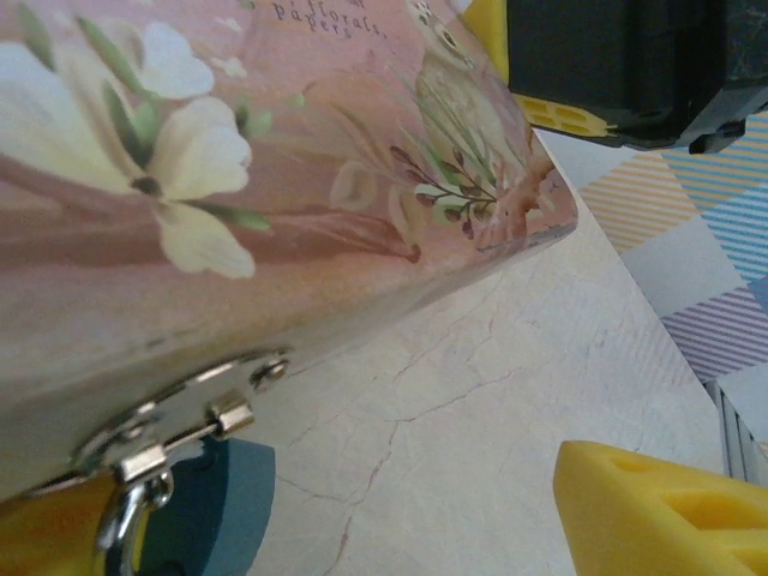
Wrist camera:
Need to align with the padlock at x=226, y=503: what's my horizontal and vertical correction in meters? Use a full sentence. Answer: To face the padlock at x=226, y=503 head-on, the hand should translate 0.029 metres to the left and 0.002 metres down.
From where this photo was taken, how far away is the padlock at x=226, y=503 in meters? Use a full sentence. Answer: The padlock at x=226, y=503 appears at a camera distance of 0.087 metres.
